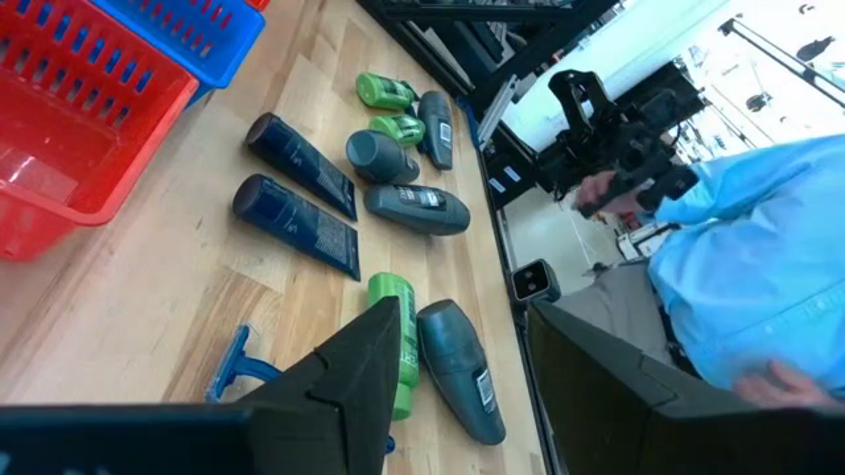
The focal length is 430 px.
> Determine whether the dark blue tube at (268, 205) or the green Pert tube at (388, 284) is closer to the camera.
dark blue tube
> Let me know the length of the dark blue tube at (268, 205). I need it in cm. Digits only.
8.2
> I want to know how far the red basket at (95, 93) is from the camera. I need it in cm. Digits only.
20.4
